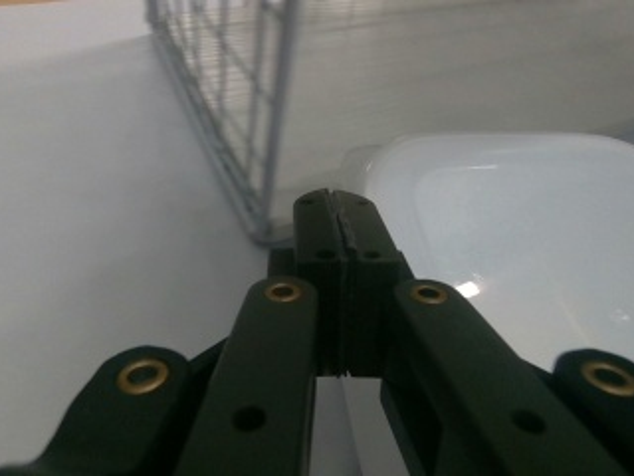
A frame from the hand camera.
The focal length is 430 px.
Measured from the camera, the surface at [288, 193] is 17.3 centimetres away.
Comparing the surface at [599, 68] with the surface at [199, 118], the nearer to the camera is the surface at [199, 118].
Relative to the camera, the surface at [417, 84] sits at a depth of 23.4 centimetres.
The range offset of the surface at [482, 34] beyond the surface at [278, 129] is 8.7 centimetres.
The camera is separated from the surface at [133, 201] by 16.9 centimetres.
